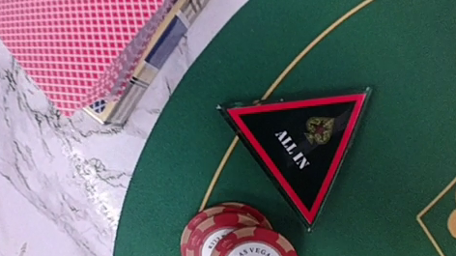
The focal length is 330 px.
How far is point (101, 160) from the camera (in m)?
0.16
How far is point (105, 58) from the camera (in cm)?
12.4
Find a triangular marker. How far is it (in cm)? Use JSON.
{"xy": [299, 139], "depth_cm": 13.8}
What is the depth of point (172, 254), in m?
0.15
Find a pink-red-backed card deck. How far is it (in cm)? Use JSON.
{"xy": [76, 9], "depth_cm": 12.7}
